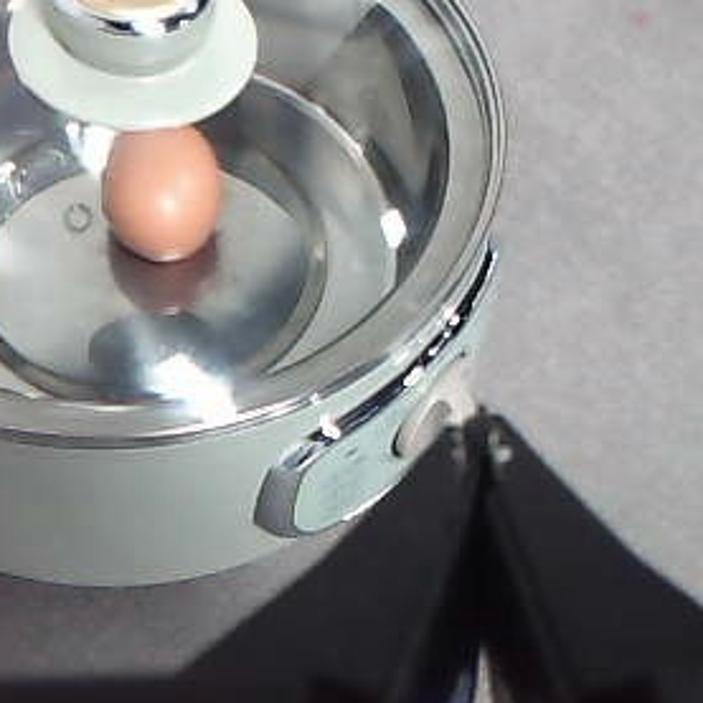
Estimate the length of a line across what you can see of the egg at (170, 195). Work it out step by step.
True span: about 4.5 cm
Edge pixels: (102, 195), (222, 195)
Span in pixels = 222 - 102 = 120 px
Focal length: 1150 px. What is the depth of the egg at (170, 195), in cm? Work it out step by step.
Distance from the camera = focal length * true span / span in pixels = 1150 * 4.5 / 120 = 43.1 cm
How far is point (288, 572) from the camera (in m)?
0.43
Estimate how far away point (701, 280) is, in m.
0.54
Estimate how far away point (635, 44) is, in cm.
62.3
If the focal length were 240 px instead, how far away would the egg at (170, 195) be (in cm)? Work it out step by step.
Distance from the camera = focal length * true span / span in pixels = 240 * 4.5 / 120 = 9.0 cm
